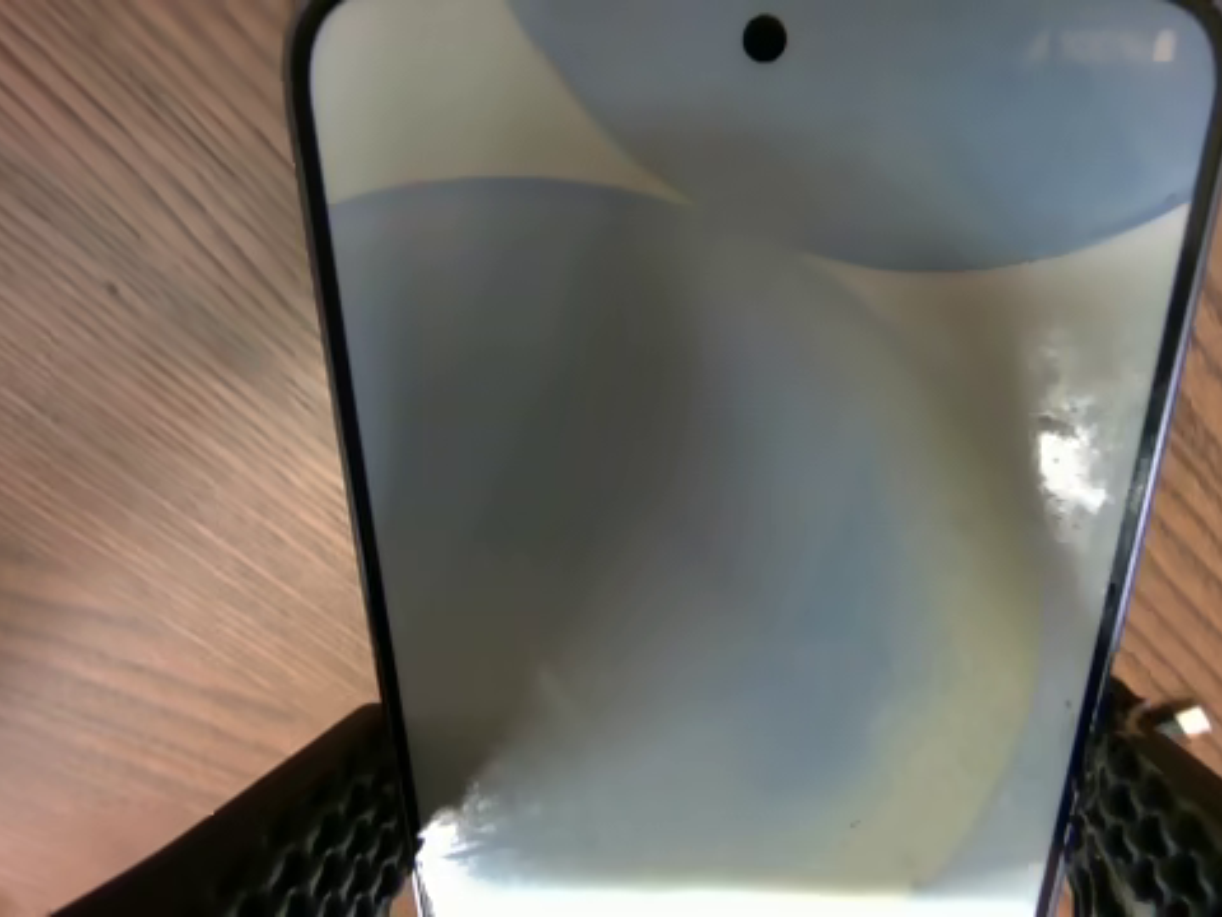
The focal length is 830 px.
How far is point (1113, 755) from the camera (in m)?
0.085
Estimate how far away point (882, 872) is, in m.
0.094
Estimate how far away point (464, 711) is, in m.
0.086
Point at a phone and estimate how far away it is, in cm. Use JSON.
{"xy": [762, 250], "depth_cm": 7.0}
